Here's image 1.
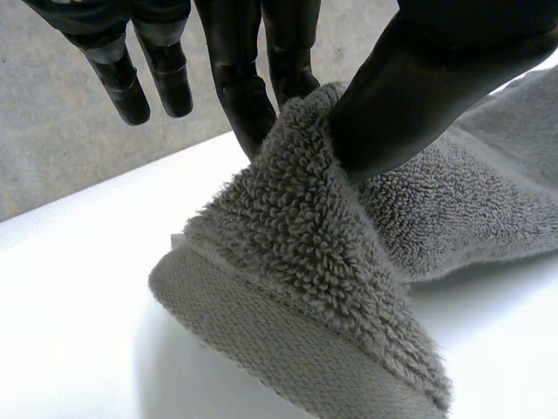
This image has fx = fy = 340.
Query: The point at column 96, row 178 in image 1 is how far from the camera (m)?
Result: 0.617 m
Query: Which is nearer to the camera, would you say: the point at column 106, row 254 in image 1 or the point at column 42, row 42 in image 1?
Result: the point at column 106, row 254 in image 1
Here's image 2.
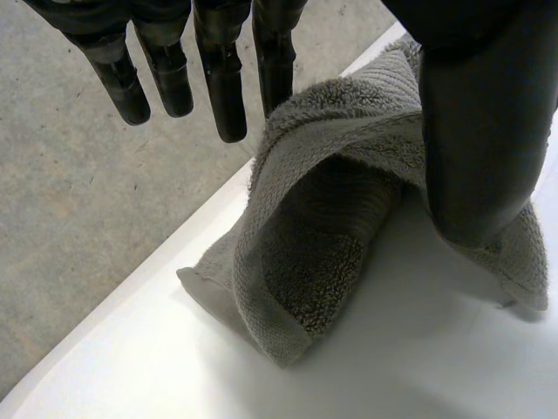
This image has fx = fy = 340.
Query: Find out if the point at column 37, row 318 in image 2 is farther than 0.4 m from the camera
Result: yep
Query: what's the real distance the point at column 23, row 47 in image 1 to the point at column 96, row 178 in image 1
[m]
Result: 0.221 m
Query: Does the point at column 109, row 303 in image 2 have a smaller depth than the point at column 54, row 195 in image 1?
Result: yep
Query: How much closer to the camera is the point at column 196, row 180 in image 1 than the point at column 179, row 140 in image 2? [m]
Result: 0.091 m
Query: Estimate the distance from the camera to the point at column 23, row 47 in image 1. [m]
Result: 0.504 m
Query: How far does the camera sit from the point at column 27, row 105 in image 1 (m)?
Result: 0.531 m
